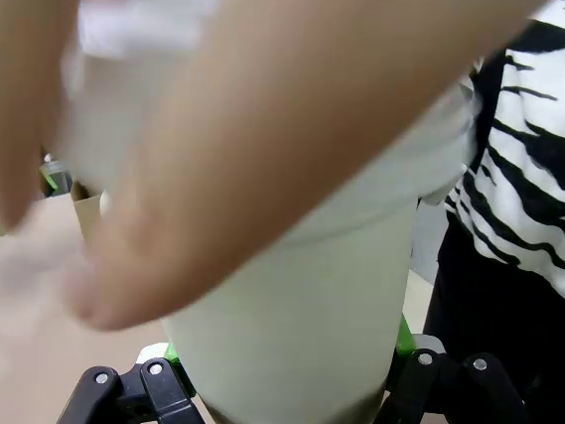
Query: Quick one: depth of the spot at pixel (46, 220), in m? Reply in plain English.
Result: The spot at pixel (46, 220) has a depth from the camera of 0.568 meters.
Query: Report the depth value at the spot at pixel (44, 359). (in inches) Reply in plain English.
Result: The spot at pixel (44, 359) has a depth from the camera of 10.2 inches.
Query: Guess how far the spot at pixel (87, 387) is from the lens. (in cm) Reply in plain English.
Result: The spot at pixel (87, 387) is at a depth of 8.2 centimeters.
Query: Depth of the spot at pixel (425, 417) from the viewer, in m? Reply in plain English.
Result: The spot at pixel (425, 417) sits 0.201 meters from the camera.
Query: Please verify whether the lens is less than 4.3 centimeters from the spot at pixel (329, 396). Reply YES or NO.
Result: NO
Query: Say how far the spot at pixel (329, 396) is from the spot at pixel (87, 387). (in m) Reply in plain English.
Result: The spot at pixel (87, 387) lies at a distance from the spot at pixel (329, 396) of about 0.066 meters.
